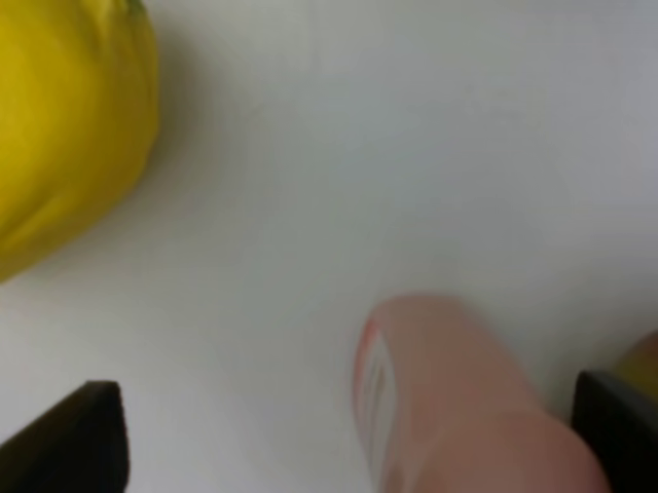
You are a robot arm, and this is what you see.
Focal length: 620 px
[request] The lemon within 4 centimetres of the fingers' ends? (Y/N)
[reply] N.
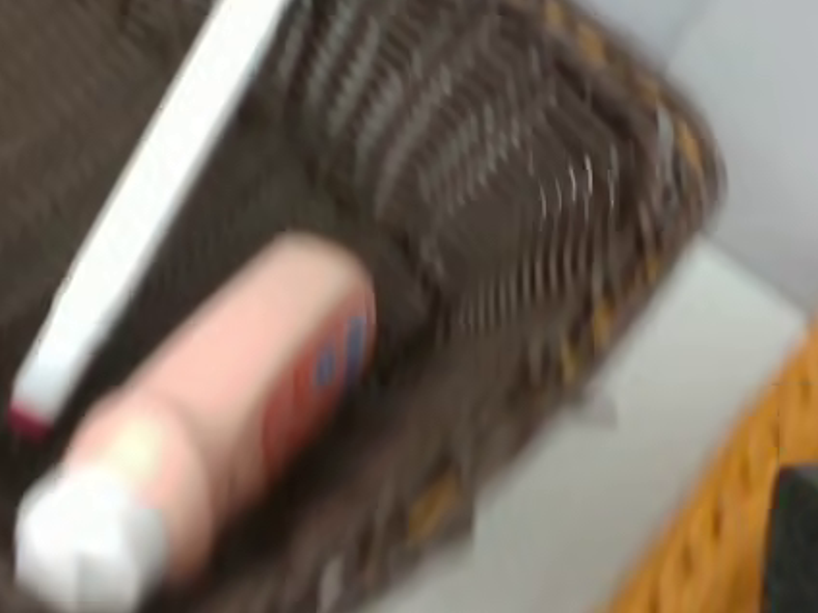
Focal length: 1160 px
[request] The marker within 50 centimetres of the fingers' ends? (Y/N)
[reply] Y.
